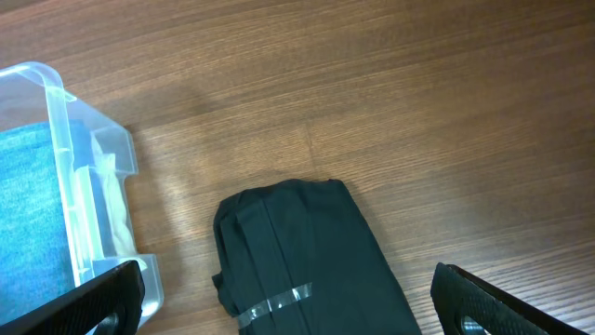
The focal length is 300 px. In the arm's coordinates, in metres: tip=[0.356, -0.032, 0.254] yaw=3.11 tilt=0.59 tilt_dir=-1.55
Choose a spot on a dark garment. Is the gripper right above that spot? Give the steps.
Dark garment: pixel (294, 237)
Where the gripper would land: (303, 233)
Offset right in the picture: about -0.009 m
Offset up in the picture: about -0.003 m
Picture right, in the arm's axes = (cos(yaw), sin(yaw)) = (cos(3.11), sin(3.11)) = (-1.000, 0.032)
Picture up, in the arm's axes = (-sin(yaw), cos(yaw)) = (-0.032, -1.000)
Move = offset right * picture right + offset up * picture up = -0.009 * (-1.000, 0.032) + (-0.003) * (-0.032, -1.000) = (0.009, 0.003) m
Goal = tip + move = (0.356, -0.032) + (0.009, 0.003) = (0.365, -0.029) m
Distance to move = sqrt(0.009^2 + 0.003^2) = 0.009 m
Lined up (within 0.02 m)? 0.009 < 0.02, so yes
